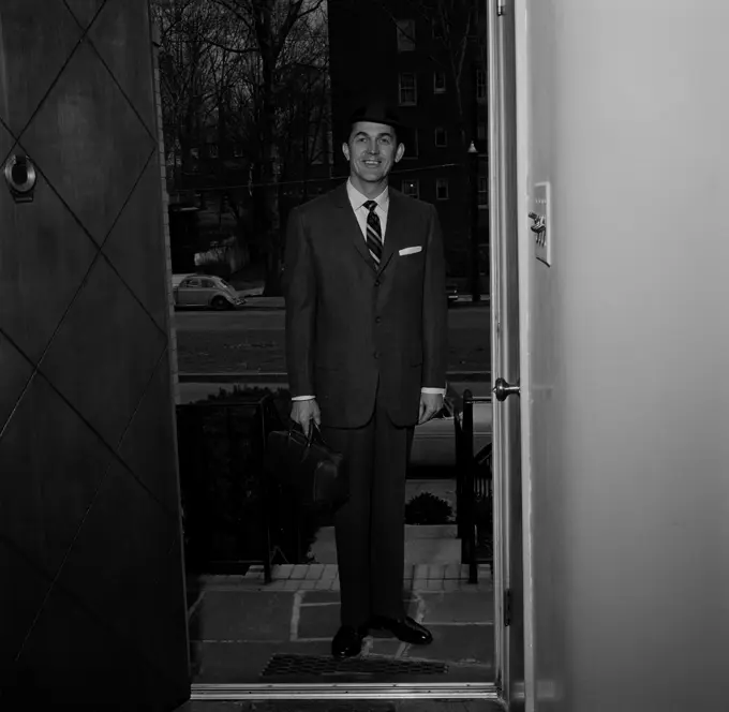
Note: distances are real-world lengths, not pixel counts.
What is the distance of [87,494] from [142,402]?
358 millimetres

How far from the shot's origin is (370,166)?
403cm

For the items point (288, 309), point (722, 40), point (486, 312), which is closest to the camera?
point (722, 40)

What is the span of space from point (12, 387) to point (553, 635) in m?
1.57

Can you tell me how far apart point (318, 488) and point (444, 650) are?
898 millimetres

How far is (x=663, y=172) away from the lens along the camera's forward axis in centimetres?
174

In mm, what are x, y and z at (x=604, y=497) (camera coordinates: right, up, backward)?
(440, -259, -1895)

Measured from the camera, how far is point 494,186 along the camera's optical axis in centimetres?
344

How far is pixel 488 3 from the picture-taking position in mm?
3271

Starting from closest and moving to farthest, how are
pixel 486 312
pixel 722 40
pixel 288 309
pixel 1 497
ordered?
pixel 722 40
pixel 1 497
pixel 288 309
pixel 486 312

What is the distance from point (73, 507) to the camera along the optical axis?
3033 millimetres

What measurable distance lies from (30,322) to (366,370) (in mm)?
1508

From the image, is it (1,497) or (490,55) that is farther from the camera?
(490,55)

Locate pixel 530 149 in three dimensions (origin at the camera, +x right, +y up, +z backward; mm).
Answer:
(401, 500, -2498)

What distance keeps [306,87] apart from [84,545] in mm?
11728

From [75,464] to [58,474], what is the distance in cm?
7

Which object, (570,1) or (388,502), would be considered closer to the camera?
(570,1)

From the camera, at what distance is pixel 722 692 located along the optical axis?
5.85ft

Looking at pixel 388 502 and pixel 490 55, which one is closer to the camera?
pixel 490 55

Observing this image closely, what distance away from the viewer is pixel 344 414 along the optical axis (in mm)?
4047

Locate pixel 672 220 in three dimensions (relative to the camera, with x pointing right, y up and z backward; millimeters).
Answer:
(523, 230, -1751)

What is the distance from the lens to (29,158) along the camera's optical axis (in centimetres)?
282

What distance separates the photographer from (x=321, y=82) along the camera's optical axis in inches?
558
